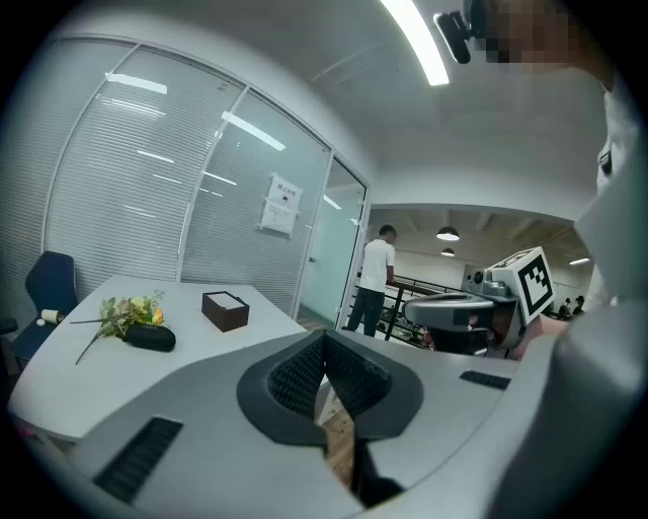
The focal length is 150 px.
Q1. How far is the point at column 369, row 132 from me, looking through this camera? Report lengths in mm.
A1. 2197 mm

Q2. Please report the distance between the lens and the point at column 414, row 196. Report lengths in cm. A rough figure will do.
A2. 211 cm

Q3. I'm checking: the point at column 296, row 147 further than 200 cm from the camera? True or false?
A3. false

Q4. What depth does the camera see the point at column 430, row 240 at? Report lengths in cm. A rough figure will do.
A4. 366 cm

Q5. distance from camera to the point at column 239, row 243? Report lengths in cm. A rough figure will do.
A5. 111 cm

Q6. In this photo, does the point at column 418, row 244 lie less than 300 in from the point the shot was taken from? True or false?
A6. true

